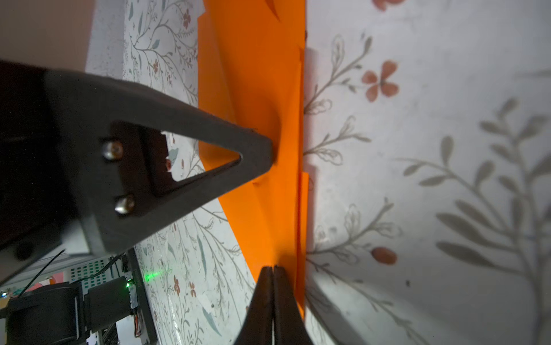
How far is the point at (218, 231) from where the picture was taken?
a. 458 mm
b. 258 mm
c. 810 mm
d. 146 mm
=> d
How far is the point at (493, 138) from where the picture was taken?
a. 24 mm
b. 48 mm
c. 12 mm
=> b
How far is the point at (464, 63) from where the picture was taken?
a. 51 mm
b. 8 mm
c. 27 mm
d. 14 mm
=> a
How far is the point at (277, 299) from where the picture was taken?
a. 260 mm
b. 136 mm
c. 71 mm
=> c
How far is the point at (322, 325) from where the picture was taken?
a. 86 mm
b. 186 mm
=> a
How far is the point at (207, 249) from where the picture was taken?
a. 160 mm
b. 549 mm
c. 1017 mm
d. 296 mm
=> a
